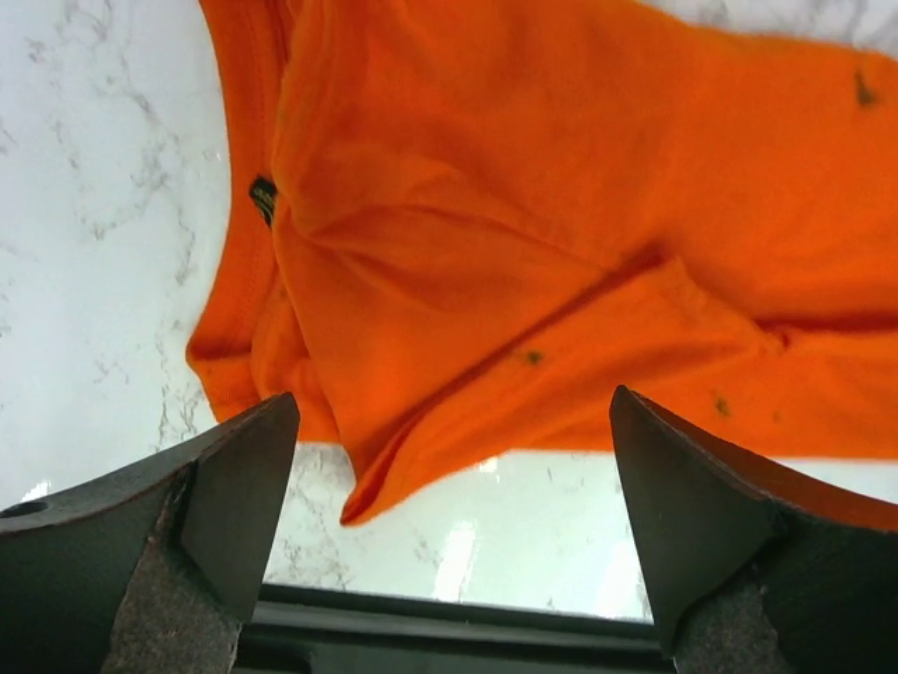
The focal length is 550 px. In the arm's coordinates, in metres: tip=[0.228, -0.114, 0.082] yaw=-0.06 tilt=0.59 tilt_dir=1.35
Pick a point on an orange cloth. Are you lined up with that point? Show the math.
Orange cloth: pixel (547, 204)
Where the gripper would land: (434, 336)
Offset right in the image: about 0.043 m
Offset up in the image: about 0.050 m
Image right, in the arm's axes = (cos(yaw), sin(yaw)) = (cos(-0.06), sin(-0.06)) = (0.998, -0.060)
Image up, in the arm's axes = (-sin(yaw), cos(yaw)) = (0.060, 0.998)
Move = offset right * image right + offset up * image up = 0.043 * (0.998, -0.060) + 0.050 * (0.060, 0.998) = (0.046, 0.047) m
Goal = tip + move = (0.228, -0.114) + (0.046, 0.047) = (0.274, -0.067) m
Length of the move = sqrt(0.046^2 + 0.047^2) = 0.066 m
Lined up (within 0.02 m)? 0.066 >= 0.02, so no
